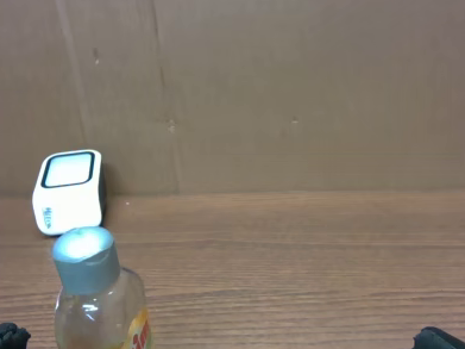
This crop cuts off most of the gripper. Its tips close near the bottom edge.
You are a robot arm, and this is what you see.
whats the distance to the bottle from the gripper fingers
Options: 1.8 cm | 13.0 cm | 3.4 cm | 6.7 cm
13.0 cm
